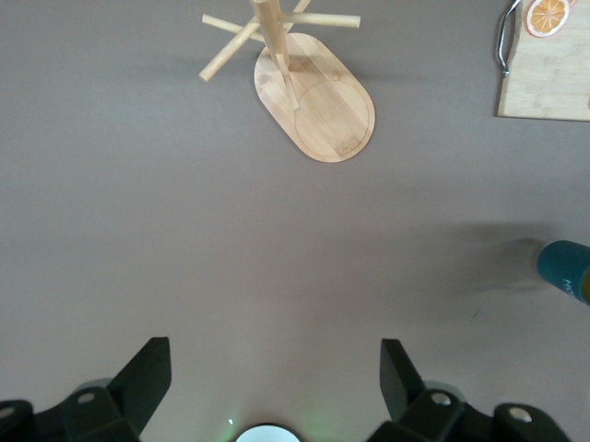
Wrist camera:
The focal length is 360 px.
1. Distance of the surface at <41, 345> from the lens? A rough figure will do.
0.68 meters.
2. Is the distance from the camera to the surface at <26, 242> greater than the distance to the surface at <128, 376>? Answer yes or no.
Yes.
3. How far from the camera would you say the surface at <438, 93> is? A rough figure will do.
0.57 meters.
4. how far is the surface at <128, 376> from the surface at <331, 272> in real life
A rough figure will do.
0.54 meters.
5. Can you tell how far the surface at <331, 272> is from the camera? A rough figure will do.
0.64 meters.
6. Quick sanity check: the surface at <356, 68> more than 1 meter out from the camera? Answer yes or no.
No.
